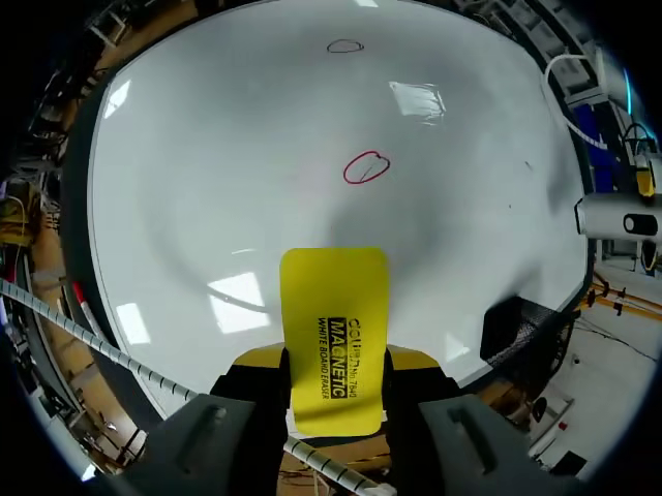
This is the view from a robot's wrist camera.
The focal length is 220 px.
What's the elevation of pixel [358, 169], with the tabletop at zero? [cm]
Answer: 0.0 cm.
